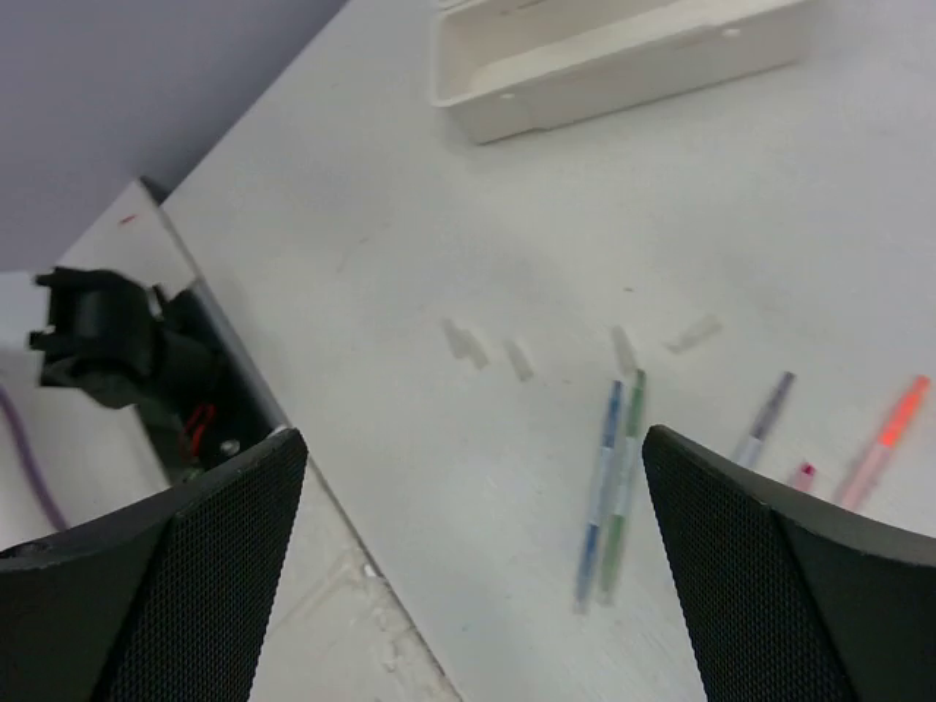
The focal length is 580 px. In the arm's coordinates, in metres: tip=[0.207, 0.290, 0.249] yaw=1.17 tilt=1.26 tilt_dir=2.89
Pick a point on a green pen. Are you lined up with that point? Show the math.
Green pen: at (622, 496)
Spot straight below the gripper: (631, 511)
Gap right in the picture ~ -0.005 m
Gap up in the picture ~ 0.010 m
Picture right, in the arm's axes = (cos(yaw), sin(yaw)) = (cos(1.17), sin(1.17)) = (0.390, 0.921)
Picture up, in the arm's axes = (-sin(yaw), cos(yaw)) = (-0.921, 0.390)
Move = gap right * picture right + gap up * picture up = -0.005 * (0.390, 0.921) + 0.010 * (-0.921, 0.390) = (-0.011, -0.001) m
Goal = tip + move = (0.207, 0.290) + (-0.011, -0.001) = (0.196, 0.289) m
Distance to move = sqrt((-0.011)**2 + (-0.001)**2) = 0.011 m
Lined up (within 0.02 m)? 0.011 < 0.02, so yes
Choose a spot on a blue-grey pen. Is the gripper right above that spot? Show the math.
Blue-grey pen: at (606, 459)
Spot straight below the gripper: (631, 511)
Gap right in the picture ~ -0.014 m
Gap up in the picture ~ 0.032 m
Picture right, in the arm's axes = (cos(yaw), sin(yaw)) = (cos(1.17), sin(1.17)) = (0.390, 0.921)
Picture up, in the arm's axes = (-sin(yaw), cos(yaw)) = (-0.921, 0.390)
Move = gap right * picture right + gap up * picture up = -0.014 * (0.390, 0.921) + 0.032 * (-0.921, 0.390) = (-0.035, 0.000) m
Goal = tip + move = (0.207, 0.290) + (-0.035, 0.000) = (0.172, 0.290) m
Distance to move = sqrt((-0.035)**2 + 0.000**2) = 0.035 m
Lined up (within 0.02 m)? 0.035 >= 0.02, so no
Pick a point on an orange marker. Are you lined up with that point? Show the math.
Orange marker: at (872, 467)
Spot straight below the gripper: (631, 511)
Gap right in the picture ~ 0.129 m
Gap up in the picture ~ 0.018 m
Picture right, in the arm's axes = (cos(yaw), sin(yaw)) = (cos(1.17), sin(1.17)) = (0.390, 0.921)
Picture up, in the arm's axes = (-sin(yaw), cos(yaw)) = (-0.921, 0.390)
Move = gap right * picture right + gap up * picture up = 0.129 * (0.390, 0.921) + 0.018 * (-0.921, 0.390) = (0.034, 0.126) m
Goal = tip + move = (0.207, 0.290) + (0.034, 0.126) = (0.241, 0.416) m
Distance to move = sqrt(0.034**2 + 0.126**2) = 0.131 m
Lined up (within 0.02 m)? 0.131 >= 0.02, so no
